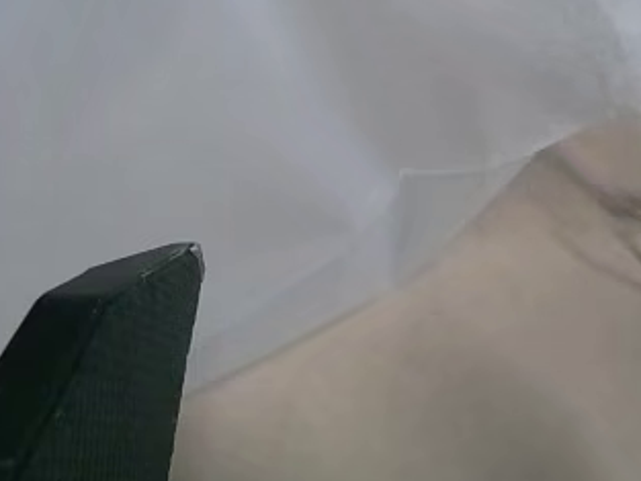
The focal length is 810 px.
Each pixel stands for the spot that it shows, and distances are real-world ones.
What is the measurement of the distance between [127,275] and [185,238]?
0.087 metres

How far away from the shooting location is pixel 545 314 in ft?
0.556

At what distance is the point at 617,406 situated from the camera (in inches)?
6.03

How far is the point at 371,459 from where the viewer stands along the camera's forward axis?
0.470 ft

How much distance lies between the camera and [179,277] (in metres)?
0.097

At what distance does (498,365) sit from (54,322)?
0.104 m

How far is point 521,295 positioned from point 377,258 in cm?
3.2

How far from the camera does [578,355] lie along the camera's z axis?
16.2cm

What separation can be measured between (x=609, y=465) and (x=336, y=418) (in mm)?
50

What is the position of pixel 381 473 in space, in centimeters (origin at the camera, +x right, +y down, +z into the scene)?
(1.1, 4.1, 14.1)

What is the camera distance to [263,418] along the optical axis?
0.485 ft

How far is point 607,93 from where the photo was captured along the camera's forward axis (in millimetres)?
135

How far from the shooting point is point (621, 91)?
135 mm

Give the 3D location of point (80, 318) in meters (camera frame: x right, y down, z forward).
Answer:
(-0.021, 0.007, 0.075)

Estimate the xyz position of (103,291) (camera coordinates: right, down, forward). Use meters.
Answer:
(-0.021, 0.005, 0.080)

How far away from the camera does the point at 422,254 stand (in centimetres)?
17.9

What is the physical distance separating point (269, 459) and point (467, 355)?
1.77 inches
